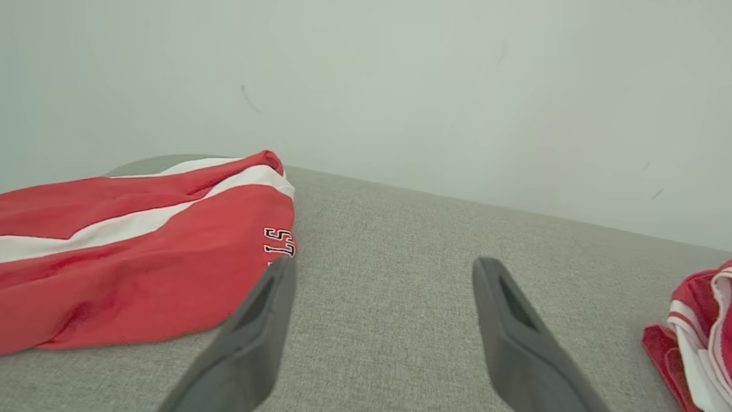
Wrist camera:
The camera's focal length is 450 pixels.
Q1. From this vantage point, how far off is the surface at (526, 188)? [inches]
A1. 23.6 in.

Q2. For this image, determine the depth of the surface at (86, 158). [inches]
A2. 25.5 in.

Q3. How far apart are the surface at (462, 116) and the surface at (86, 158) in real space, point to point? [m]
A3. 0.533 m.

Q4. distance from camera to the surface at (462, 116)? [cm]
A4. 56.9 cm.

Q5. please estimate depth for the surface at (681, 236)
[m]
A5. 0.606 m.

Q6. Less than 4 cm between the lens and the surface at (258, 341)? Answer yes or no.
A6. No.

